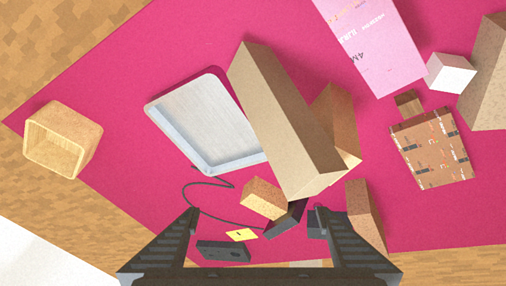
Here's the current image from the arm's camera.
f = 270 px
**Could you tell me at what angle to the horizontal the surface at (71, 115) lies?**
Approximately 90 degrees

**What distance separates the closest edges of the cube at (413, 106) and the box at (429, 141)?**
Approximately 26 mm

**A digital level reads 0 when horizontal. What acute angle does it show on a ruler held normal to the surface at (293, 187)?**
Approximately 36 degrees

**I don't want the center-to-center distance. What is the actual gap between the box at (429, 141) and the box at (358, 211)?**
Approximately 83 mm

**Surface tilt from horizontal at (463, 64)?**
Approximately 90 degrees

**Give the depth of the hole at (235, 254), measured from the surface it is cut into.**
Approximately 11 mm

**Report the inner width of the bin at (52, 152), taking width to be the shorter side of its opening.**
Approximately 103 mm

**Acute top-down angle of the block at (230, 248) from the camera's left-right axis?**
Approximately 14 degrees

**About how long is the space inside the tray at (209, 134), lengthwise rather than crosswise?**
Approximately 190 mm

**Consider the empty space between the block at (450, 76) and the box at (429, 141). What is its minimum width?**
Approximately 47 mm

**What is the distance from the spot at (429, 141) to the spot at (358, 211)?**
Approximately 171 mm

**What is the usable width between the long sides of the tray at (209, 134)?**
Approximately 155 mm

